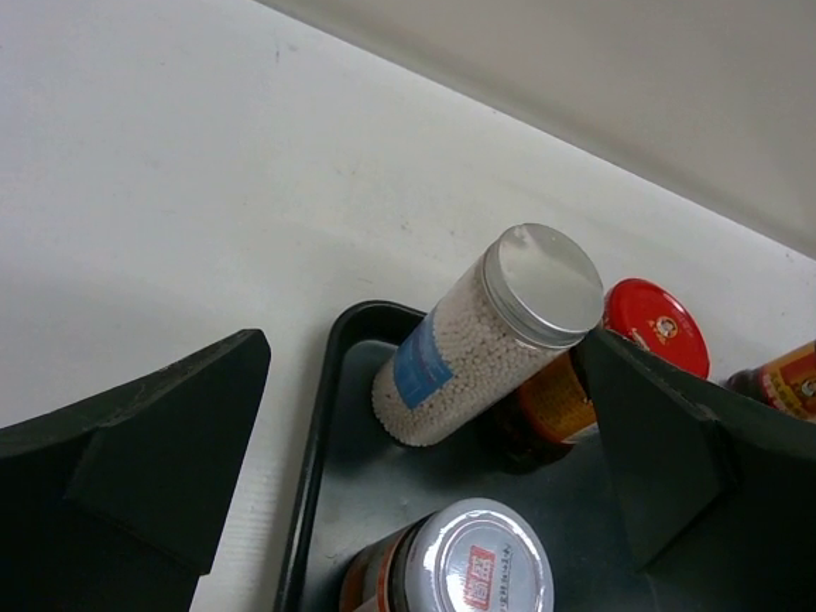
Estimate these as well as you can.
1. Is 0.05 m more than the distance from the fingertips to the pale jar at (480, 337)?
no
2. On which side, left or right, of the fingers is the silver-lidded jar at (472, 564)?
right
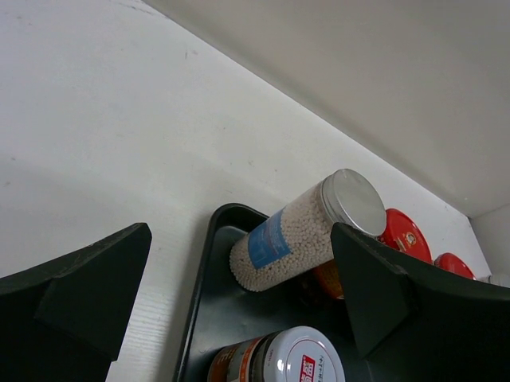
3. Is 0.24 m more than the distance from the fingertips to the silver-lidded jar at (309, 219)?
yes
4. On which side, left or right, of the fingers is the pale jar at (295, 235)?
right
